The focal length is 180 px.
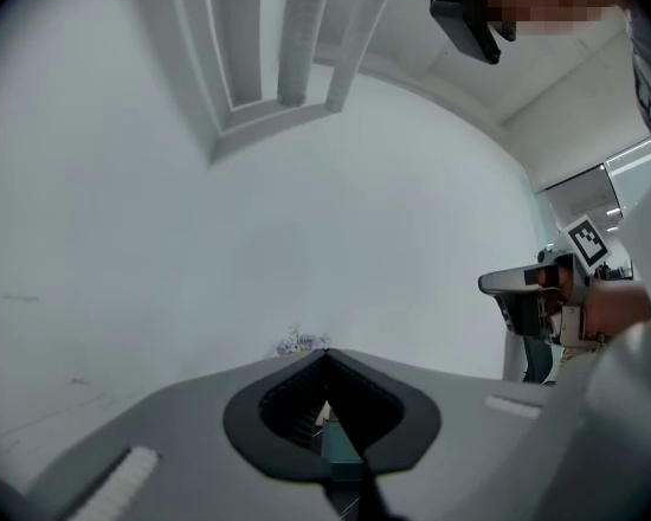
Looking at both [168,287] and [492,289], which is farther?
[168,287]

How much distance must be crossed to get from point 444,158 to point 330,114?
2.236 feet

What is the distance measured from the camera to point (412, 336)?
2.092 feet

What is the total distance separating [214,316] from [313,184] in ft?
1.936

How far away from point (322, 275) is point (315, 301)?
0.092m

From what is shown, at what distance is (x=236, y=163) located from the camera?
611 millimetres

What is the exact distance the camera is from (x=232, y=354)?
0.514 meters

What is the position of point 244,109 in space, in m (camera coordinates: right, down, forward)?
(-0.380, -0.709, 0.652)

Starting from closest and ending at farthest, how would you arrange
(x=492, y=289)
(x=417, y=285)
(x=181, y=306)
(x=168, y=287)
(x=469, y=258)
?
1. (x=492, y=289)
2. (x=168, y=287)
3. (x=181, y=306)
4. (x=417, y=285)
5. (x=469, y=258)

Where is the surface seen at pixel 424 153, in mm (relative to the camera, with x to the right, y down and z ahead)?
(530, -582, 810)

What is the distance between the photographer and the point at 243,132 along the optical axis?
63.6 centimetres

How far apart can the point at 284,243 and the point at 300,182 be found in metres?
0.244

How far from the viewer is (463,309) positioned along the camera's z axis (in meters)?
0.704

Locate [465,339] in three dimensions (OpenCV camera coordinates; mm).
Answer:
(677, 378, 685)

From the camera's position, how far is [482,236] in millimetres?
807

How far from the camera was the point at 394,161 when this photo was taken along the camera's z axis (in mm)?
754

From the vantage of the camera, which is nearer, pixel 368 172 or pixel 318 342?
pixel 318 342

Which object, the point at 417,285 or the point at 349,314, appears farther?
the point at 417,285

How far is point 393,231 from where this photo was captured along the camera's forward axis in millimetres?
689

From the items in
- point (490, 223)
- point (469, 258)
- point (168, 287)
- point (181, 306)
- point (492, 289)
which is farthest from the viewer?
point (490, 223)

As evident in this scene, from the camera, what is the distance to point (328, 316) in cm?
59.3

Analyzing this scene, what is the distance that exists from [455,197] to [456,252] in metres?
0.315

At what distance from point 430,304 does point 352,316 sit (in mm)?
352
